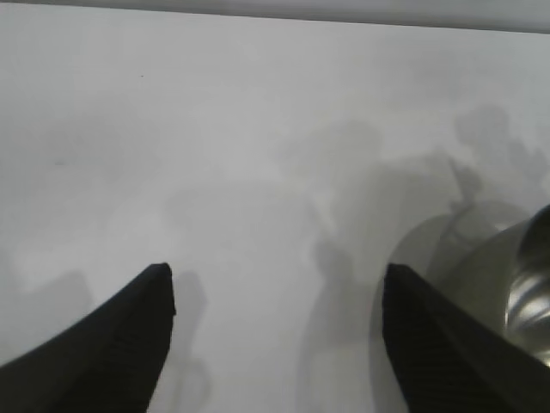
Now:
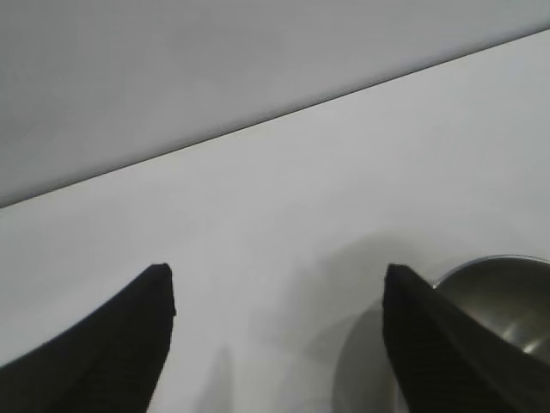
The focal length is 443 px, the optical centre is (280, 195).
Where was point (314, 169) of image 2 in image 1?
[311, 112]
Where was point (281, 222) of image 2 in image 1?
[257, 167]
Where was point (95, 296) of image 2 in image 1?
out of view
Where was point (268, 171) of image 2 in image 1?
[256, 95]
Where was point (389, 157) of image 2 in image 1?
[396, 129]
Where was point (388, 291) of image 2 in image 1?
on the gripper
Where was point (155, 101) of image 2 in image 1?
out of view
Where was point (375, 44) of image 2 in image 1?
out of view
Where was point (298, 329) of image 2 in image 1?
[246, 314]
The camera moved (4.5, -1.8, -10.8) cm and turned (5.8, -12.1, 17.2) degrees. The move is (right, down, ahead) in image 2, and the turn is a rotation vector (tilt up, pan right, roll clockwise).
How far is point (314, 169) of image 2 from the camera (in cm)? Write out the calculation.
In image 1: (311, 112)
Lens distortion: small
With the camera's turn undone = (311, 112) rotated by (-5.8, 12.1, -17.2) degrees = (385, 136)
Disparity in x = 385 - 314 = 71 px
Pixels from centre = 385 - 280 = 105 px
Depth = (focal length * move right - pixels from centre * move ahead) / disparity = (443 * 4.5 - 105 * (-10.8)) / 71 = (1993.5 - (-1134)) / 71 = 3127.5 / 71 = 44.0 cm
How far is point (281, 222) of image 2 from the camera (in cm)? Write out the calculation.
In image 1: (257, 167)
Lens distortion: small
With the camera's turn undone = (257, 167) rotated by (-5.8, 12.1, -17.2) degrees = (349, 205)
Disparity in x = 349 - 281 = 68 px
Pixels from centre = 349 - 280 = 69 px
Depth = (focal length * move right - pixels from centre * move ahead) / disparity = (443 * 4.5 - 69 * (-10.8)) / 68 = (1993.5 - (-745.2)) / 68 = 2738.7 / 68 = 40.3 cm
